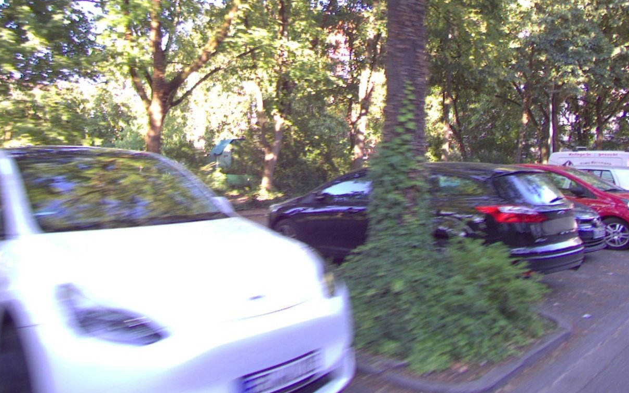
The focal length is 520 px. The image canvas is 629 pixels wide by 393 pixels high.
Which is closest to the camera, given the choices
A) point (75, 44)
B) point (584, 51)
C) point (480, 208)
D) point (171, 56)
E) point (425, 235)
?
point (480, 208)

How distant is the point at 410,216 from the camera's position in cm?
477

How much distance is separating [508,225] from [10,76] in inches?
436

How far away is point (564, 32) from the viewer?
940 inches

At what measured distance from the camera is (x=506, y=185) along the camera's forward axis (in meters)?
6.08

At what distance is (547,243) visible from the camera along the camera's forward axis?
585 cm

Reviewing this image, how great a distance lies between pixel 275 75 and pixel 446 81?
917 centimetres

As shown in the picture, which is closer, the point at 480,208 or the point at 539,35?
the point at 480,208

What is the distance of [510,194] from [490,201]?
217 millimetres

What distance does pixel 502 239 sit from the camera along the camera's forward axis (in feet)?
19.3

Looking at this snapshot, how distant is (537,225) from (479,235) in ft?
1.87

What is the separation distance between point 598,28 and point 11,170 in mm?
26698

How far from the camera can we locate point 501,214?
590cm

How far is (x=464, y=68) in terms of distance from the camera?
849 inches

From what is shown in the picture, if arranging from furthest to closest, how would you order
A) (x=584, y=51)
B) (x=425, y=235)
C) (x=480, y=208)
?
(x=584, y=51)
(x=425, y=235)
(x=480, y=208)

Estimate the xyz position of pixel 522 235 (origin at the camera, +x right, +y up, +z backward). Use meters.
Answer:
(2.13, -0.38, -5.79)

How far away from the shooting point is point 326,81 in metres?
15.5

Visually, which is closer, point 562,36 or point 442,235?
point 442,235

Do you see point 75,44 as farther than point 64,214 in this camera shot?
Yes

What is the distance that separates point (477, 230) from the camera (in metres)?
5.97

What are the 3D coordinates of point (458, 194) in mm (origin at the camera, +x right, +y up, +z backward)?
(1612, 33, -6194)

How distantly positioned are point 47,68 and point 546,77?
2495cm

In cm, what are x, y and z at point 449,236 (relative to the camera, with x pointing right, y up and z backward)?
(150, -43, -623)
